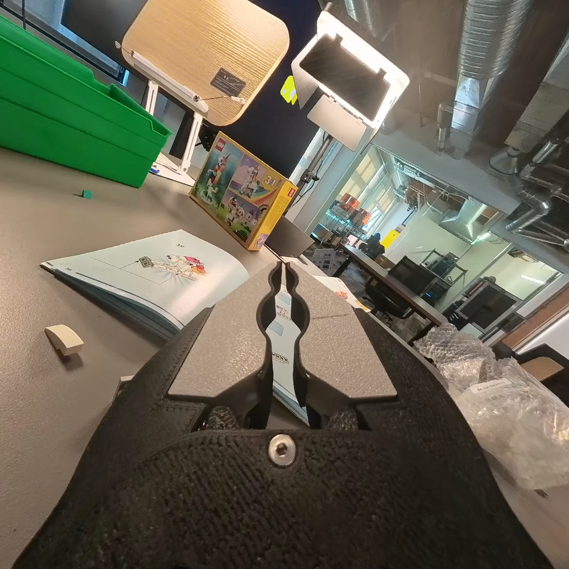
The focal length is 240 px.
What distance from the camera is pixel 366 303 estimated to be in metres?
3.85

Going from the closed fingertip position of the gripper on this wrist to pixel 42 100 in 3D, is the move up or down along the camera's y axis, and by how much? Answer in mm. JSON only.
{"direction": "up", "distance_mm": 180}

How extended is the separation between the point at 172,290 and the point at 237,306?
0.13 metres

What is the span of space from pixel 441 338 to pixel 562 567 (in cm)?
31.9

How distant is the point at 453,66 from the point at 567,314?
501.9 cm

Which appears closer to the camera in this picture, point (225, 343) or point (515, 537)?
point (515, 537)

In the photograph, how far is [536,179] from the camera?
3.39 metres

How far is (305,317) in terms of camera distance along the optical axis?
3.72 inches

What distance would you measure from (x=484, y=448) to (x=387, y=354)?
15.16 inches

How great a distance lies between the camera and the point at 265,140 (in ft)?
6.18

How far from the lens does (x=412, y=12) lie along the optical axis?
2.69 meters

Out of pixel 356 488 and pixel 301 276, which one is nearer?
pixel 356 488

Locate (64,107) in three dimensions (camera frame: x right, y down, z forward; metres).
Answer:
(-0.244, -0.197, 0.265)

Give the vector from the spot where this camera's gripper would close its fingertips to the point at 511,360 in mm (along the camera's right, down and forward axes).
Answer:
(401, 148, 268)

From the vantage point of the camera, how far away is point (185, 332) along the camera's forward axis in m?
0.09

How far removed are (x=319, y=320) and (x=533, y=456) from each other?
15.75 inches

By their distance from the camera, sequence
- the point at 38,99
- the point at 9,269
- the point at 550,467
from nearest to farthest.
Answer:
the point at 9,269 → the point at 38,99 → the point at 550,467

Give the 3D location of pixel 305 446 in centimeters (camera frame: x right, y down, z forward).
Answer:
(0.5, 3.4, 5.1)

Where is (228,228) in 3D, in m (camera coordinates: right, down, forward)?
(-0.107, -0.108, 0.461)

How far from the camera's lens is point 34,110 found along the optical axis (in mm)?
252

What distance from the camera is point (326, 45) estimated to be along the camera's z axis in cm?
44.8

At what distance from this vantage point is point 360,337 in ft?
0.27

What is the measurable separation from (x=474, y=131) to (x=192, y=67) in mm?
4208

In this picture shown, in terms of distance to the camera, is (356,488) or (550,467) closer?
(356,488)

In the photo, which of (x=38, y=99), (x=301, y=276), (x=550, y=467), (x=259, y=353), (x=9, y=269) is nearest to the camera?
(x=259, y=353)

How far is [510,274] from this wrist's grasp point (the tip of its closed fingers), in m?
6.64

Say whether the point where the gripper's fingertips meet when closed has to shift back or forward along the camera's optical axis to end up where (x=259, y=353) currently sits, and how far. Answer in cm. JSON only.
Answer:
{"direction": "back", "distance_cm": 7.7}
